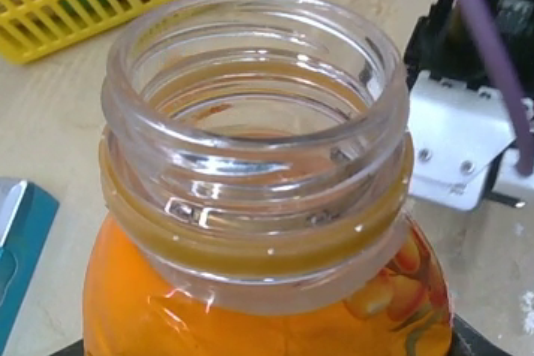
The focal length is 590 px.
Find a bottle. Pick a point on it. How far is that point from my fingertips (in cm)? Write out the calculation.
Where the fingertips would meet: at (294, 309), depth ≈ 14.8 cm
Bottle: at (268, 311), depth ≈ 7.4 cm
Ahead = object depth − fingertip depth = 7.4 − 14.8 = -7.4 cm
Right of the fingertips ≈ 0.1 cm
Down from the fingertips ≈ -1.2 cm
Straight-line distance = √(ahead² + right² + down²) = √((-7.4)² + 0.1² + (-1.2)²) = 7.5 cm
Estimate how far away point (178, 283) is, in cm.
7.3
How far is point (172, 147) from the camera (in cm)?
6.3
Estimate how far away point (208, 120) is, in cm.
9.0
